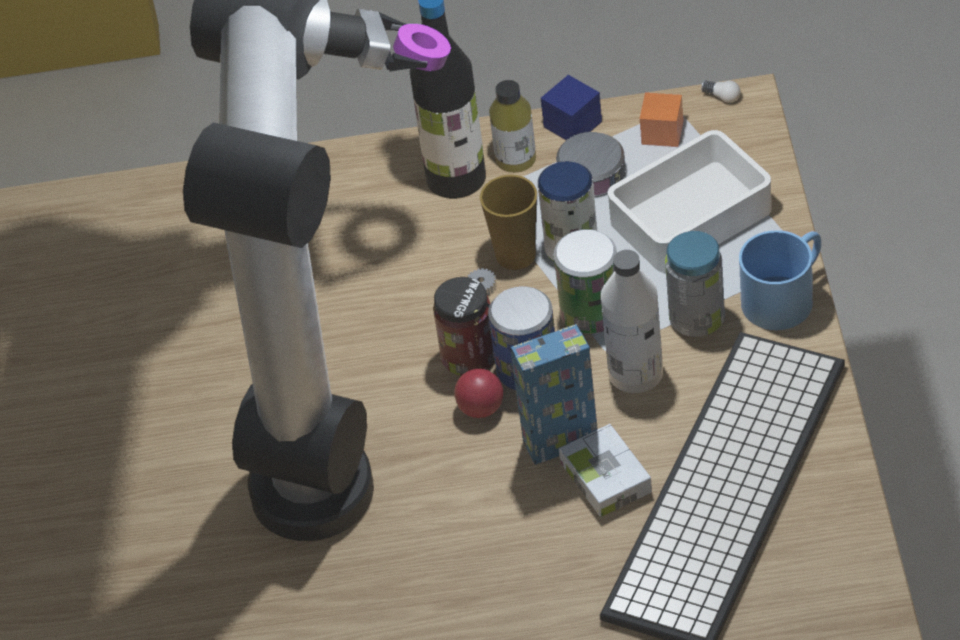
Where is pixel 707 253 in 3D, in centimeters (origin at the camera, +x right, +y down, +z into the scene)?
(26.3, -7.7, 347.5)

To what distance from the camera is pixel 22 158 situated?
4.999 metres

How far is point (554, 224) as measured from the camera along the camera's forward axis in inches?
141.46

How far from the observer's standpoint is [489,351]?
3.528 meters

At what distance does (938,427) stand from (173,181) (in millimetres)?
1286

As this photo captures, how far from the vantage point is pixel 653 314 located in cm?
342.3

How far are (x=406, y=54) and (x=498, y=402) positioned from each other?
414mm

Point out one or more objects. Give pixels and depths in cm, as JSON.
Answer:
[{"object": "jar", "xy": [463, 325], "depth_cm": 347.6}, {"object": "bulb", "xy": [722, 90], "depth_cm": 379.0}]

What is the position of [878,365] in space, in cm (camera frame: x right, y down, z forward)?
(60.0, 6.9, 453.5)

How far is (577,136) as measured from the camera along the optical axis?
3.742 meters

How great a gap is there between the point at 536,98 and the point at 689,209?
4.343ft

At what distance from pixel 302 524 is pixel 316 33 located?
55.1 centimetres

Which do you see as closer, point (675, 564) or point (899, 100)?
point (675, 564)

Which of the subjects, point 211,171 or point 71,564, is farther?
point 71,564

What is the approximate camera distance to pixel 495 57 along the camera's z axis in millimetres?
5054

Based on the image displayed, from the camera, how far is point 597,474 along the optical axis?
3397 millimetres

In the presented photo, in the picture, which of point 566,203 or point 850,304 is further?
point 850,304

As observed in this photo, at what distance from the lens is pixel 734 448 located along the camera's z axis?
341.8cm
